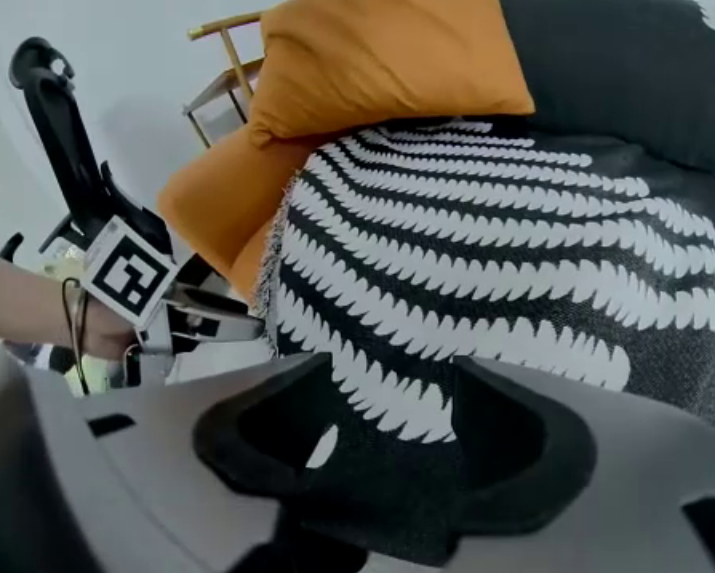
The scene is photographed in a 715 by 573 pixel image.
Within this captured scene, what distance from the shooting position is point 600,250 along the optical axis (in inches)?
6.47

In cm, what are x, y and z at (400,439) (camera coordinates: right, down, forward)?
(3.1, 12.6, 18.4)

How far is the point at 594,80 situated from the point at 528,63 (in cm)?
12.2

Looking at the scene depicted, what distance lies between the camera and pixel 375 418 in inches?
7.89

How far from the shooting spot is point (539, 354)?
0.161 m

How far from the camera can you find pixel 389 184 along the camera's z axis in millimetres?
359

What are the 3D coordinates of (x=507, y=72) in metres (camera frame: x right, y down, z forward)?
(0.231, -0.336, 0.242)

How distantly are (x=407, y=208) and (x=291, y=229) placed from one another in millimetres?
172

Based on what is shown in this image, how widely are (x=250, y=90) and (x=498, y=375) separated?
27.45 inches

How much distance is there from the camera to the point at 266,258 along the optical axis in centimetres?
39.9

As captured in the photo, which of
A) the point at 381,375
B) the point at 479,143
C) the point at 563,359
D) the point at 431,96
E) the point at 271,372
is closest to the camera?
the point at 271,372

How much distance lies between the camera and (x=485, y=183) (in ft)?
0.923

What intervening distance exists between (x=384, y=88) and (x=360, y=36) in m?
0.113

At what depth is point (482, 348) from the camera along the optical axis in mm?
186

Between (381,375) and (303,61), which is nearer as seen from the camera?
(381,375)

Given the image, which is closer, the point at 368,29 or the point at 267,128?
the point at 368,29

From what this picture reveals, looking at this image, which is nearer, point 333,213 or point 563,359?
point 563,359

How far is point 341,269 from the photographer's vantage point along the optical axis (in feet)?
0.969

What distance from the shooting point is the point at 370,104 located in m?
0.314

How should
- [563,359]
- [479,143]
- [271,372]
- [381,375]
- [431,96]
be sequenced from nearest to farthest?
[271,372] → [563,359] → [381,375] → [431,96] → [479,143]

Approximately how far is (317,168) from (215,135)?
0.909 meters

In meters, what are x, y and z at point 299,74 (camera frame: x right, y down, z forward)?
(-0.114, -0.355, 0.318)

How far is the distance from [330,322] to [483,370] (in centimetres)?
20.4
